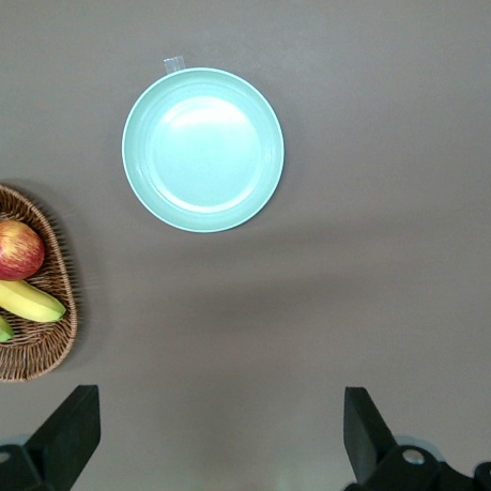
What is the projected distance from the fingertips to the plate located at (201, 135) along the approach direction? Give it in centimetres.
36.8
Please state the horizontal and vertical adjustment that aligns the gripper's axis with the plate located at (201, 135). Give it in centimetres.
left by 5.0 / up by 16.0
